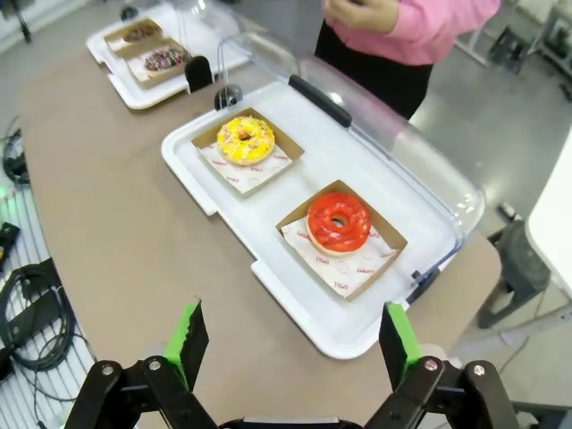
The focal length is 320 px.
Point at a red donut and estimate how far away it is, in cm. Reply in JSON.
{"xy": [338, 218], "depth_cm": 45.8}
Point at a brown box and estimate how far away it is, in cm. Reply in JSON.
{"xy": [130, 48], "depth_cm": 66.6}
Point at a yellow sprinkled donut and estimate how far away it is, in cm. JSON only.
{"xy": [245, 138], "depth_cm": 53.4}
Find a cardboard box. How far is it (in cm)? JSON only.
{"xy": [203, 140], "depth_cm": 52.4}
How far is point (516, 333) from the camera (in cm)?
80.1
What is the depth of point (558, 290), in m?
1.418
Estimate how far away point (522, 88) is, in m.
2.411
